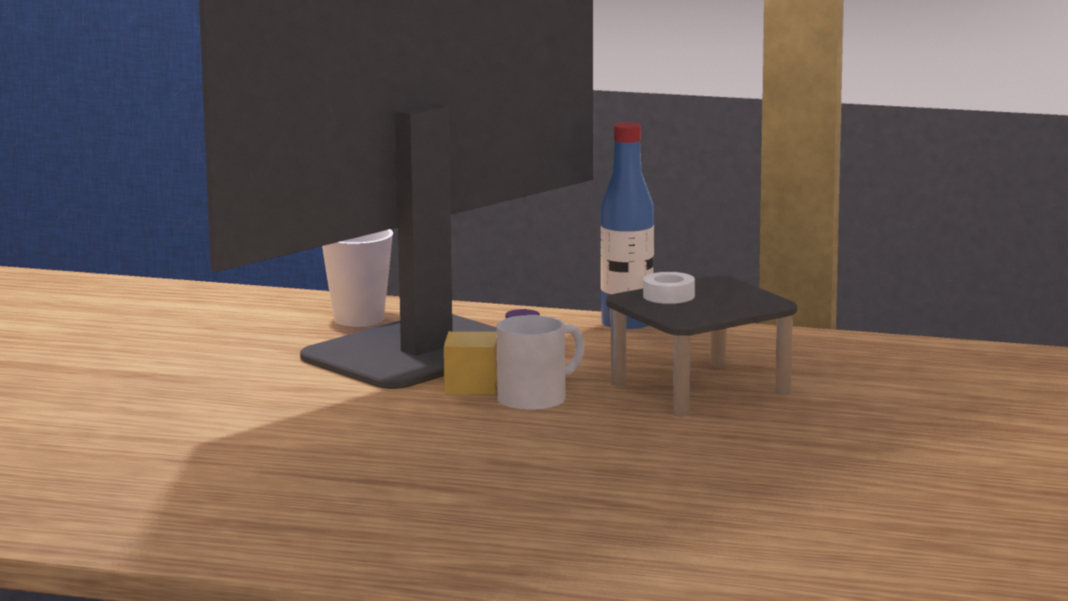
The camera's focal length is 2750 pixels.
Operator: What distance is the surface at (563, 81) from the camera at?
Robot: Approximately 3.12 metres.
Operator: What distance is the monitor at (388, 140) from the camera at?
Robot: Approximately 2.95 metres.
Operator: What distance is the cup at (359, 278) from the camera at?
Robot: Approximately 3.12 metres.
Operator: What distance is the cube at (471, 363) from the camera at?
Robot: Approximately 2.90 metres.
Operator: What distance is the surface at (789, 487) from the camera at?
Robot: Approximately 2.63 metres.
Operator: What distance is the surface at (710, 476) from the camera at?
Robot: Approximately 2.66 metres.
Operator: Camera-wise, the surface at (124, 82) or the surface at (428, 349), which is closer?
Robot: The surface at (428, 349).
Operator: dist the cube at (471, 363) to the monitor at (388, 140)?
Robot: Approximately 0.26 metres.
